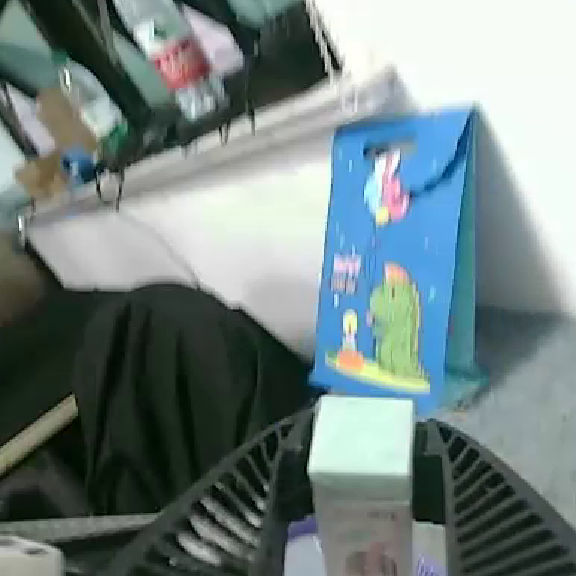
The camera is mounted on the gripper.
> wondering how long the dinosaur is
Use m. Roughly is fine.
It measures roughly 0.10 metres.
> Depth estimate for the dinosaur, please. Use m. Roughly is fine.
I'd say 0.62 metres.
